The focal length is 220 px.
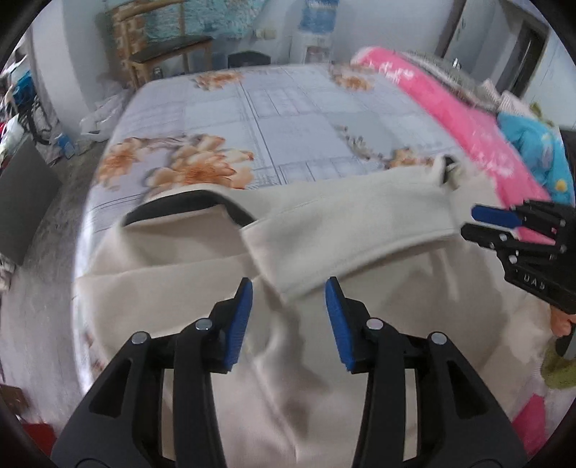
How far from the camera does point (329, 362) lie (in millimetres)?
115

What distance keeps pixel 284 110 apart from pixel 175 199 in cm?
21.7

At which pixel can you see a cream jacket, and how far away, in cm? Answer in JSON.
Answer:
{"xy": [360, 230], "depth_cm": 14.1}

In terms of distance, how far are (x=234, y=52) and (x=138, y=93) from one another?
141.5cm

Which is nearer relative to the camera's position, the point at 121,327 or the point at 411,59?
the point at 121,327

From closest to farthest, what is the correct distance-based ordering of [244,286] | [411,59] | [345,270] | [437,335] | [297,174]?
1. [437,335]
2. [244,286]
3. [345,270]
4. [297,174]
5. [411,59]

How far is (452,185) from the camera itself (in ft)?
0.74

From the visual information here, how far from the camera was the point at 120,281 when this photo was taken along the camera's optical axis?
121mm

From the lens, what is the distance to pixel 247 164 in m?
0.22

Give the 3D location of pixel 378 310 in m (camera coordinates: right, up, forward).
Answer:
(0.064, -0.057, 0.141)

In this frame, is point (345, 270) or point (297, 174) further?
point (297, 174)

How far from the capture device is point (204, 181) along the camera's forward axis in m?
0.20

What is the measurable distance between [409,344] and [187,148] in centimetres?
26.6

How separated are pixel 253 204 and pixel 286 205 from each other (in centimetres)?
2.4

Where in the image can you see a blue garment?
(540, 151)

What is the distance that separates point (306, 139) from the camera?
25.3 centimetres

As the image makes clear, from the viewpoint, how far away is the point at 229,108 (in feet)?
0.91

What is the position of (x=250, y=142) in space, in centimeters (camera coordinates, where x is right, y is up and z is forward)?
(-4.5, 10.1, 23.9)

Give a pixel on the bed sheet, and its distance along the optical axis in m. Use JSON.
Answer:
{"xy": [288, 115], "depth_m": 0.278}

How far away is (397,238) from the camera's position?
0.15 meters
